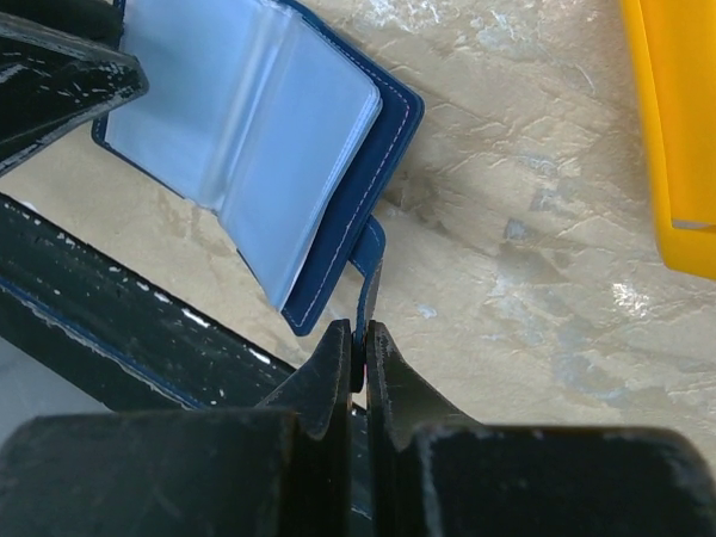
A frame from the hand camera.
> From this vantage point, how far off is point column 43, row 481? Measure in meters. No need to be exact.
Estimated at 0.03 m.
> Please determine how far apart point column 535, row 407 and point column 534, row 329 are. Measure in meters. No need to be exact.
Somewhere around 0.04 m.
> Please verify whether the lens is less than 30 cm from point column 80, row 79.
Yes.
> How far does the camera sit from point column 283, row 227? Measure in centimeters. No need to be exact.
Point column 283, row 227 sits about 18 cm away.
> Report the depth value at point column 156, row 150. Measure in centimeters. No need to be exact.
Roughly 21 cm.
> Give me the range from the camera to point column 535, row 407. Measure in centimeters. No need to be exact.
The camera is 21 cm from point column 535, row 407.
